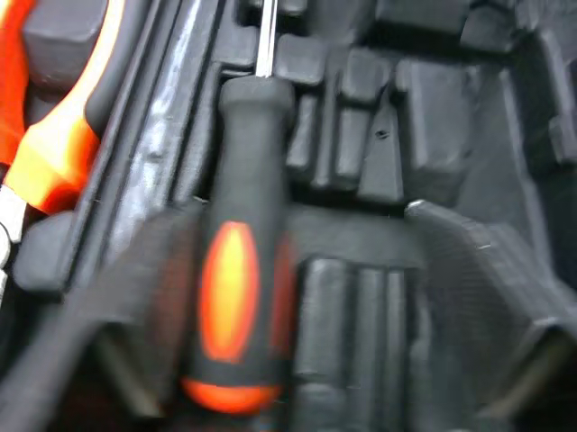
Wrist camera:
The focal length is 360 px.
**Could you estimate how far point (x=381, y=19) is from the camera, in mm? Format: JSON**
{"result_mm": 136}

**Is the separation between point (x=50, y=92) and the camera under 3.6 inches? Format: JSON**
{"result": false}

